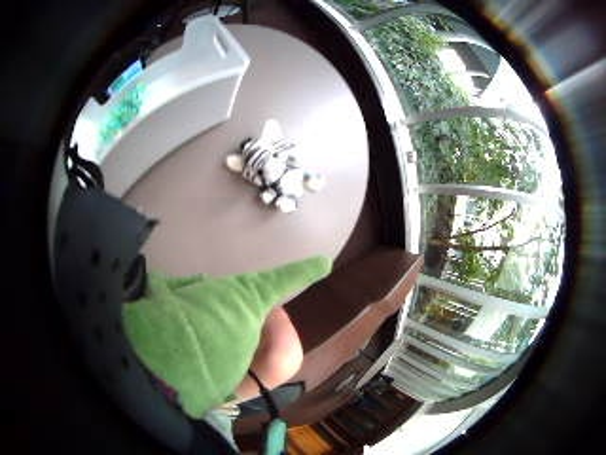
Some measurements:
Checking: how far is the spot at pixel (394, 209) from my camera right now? I'd say 1291 millimetres.
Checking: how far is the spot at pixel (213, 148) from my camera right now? I'd say 236 millimetres.
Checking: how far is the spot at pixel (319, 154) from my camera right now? I'd say 361 millimetres.
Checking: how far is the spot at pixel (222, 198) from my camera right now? I'd say 263 millimetres.
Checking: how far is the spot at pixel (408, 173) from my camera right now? I'd say 1008 millimetres.
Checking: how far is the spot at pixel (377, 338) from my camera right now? I'd say 2098 millimetres.
